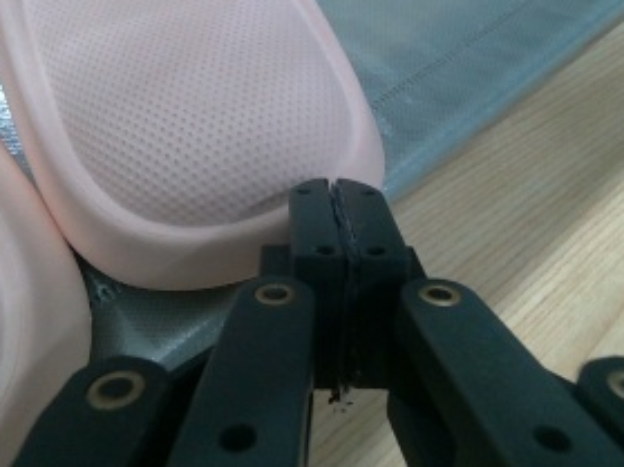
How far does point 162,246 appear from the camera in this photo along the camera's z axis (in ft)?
0.34

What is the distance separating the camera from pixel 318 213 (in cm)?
9.0

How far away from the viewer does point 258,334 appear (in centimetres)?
6.6

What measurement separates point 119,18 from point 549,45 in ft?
0.48

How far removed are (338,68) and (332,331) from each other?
0.223ft

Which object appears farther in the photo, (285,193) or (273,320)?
(285,193)

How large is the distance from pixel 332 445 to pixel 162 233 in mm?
64

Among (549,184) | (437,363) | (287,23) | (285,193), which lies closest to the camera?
(437,363)

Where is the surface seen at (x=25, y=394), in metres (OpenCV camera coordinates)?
(-0.052, 0.029, 0.086)

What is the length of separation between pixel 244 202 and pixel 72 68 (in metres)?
0.06

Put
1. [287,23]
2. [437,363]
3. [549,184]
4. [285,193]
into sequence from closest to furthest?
[437,363] < [285,193] < [287,23] < [549,184]

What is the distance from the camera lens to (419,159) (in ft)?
0.48

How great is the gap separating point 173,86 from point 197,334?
0.06 m

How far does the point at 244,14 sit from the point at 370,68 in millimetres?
54

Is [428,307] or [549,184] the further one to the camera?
[549,184]

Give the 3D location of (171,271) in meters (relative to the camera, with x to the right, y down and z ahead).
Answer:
(-0.032, 0.009, 0.109)

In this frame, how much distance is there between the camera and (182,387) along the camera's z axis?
0.206ft

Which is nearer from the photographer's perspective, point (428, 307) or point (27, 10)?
point (428, 307)

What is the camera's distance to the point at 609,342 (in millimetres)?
135

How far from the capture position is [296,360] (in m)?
0.06

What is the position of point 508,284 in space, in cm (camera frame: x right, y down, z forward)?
(5.6, 1.5, 13.9)

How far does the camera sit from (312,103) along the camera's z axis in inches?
4.26

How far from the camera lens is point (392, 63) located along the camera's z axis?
0.553 feet
